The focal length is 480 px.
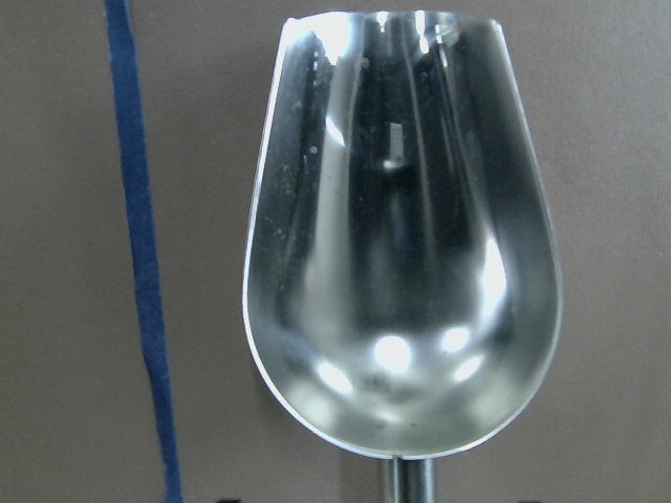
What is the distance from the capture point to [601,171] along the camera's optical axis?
0.188m

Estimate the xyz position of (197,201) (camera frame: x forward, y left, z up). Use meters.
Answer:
(0.185, 0.053, 0.018)

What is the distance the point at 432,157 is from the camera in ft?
0.452

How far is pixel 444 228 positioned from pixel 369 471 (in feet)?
0.383

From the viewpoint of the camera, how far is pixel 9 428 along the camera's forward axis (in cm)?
19.3

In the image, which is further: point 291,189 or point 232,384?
point 232,384

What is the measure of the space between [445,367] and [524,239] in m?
0.046

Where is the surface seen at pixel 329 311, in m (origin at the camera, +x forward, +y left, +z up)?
(0.143, 0.002, -0.018)

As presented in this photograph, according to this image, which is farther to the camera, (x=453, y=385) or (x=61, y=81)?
(x=61, y=81)

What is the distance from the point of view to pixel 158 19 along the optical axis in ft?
0.577

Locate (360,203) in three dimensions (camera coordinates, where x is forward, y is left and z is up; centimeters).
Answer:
(13.8, -0.7, 1.3)

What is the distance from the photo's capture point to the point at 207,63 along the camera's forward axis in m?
0.178

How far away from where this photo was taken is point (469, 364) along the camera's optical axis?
0.151 metres

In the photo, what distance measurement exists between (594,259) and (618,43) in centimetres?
8.3

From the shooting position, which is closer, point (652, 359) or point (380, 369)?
point (380, 369)

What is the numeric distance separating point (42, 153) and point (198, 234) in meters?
0.064

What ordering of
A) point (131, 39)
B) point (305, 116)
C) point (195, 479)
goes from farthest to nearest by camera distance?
point (195, 479)
point (131, 39)
point (305, 116)

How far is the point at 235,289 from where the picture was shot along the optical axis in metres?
0.190

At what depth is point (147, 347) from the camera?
19.1 centimetres

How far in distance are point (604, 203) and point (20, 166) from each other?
8.82 inches

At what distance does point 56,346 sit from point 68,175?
6.7 centimetres

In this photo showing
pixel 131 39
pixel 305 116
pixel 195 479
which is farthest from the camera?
pixel 195 479

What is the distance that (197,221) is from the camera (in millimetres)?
186
